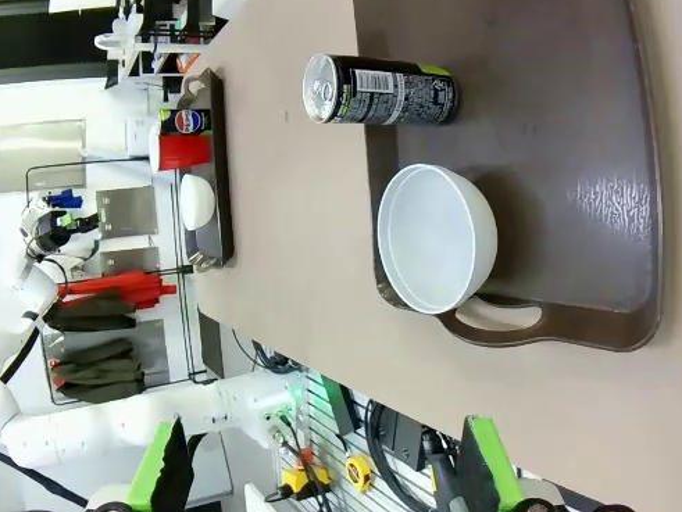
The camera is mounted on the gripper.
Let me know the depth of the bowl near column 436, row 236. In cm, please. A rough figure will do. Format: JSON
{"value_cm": 42}
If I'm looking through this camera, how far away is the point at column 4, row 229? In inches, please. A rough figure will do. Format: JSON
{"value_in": 142}
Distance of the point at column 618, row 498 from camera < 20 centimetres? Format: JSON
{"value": false}
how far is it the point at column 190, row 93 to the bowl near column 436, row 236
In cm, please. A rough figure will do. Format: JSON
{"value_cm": 81}
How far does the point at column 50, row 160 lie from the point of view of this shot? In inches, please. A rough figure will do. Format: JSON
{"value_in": 149}
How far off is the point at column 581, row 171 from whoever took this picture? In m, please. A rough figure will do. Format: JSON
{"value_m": 0.31}
